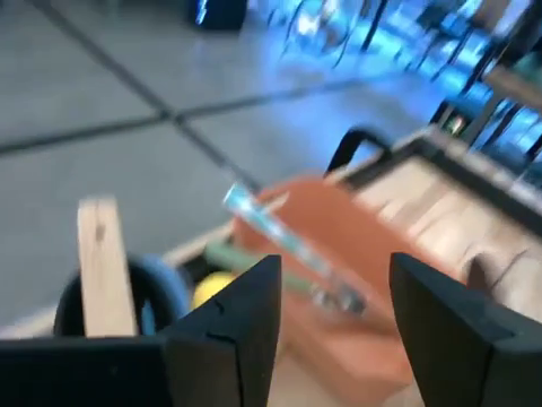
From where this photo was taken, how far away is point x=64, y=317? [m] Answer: About 0.187 metres.
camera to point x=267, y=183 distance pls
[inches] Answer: About 76.6 inches.
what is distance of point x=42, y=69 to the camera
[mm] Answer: About 2198 millimetres.
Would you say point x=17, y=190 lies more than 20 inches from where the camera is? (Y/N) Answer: Y.
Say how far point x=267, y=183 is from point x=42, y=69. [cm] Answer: About 145.6 centimetres.
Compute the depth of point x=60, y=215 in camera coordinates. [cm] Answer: About 146.2 centimetres.
